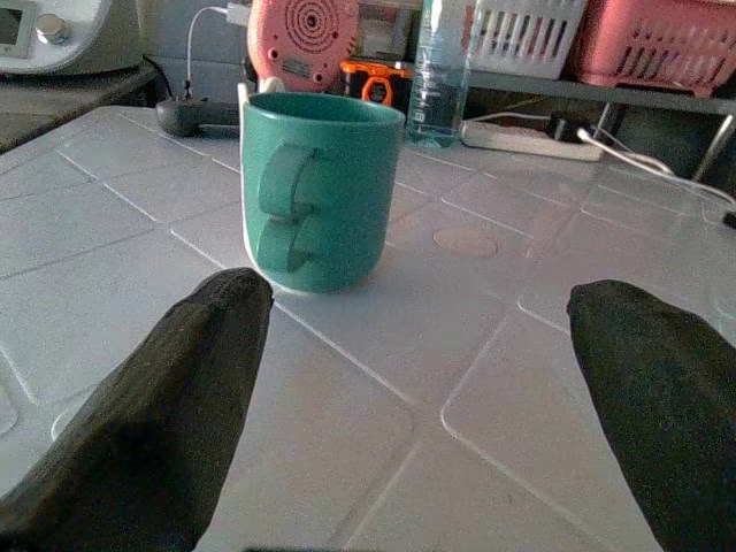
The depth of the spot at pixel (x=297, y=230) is 21 centimetres.
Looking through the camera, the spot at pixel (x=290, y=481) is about 15 centimetres away.
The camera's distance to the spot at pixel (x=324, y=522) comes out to 14 centimetres.
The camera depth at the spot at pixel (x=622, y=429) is 8 centimetres.
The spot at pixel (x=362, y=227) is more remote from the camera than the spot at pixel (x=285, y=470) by 7 centimetres.
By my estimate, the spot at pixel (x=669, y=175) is 59 centimetres from the camera.
